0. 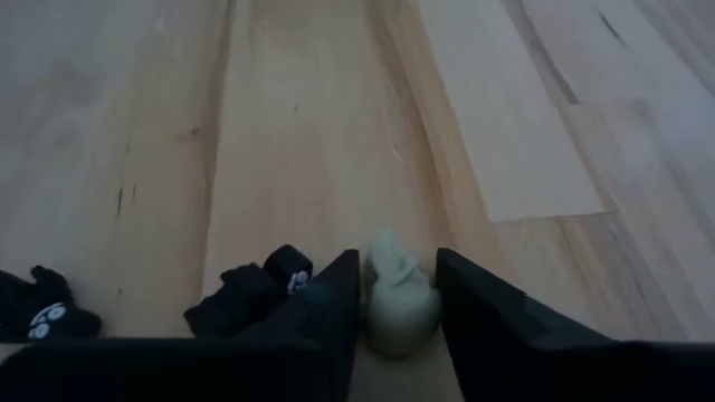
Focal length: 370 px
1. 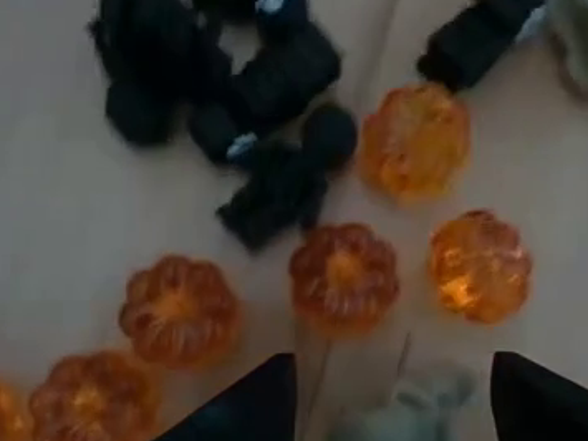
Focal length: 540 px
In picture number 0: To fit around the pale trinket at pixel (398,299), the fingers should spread 2 centimetres.
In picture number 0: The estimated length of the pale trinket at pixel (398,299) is 3 centimetres.
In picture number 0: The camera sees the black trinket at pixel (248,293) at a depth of 9 centimetres.
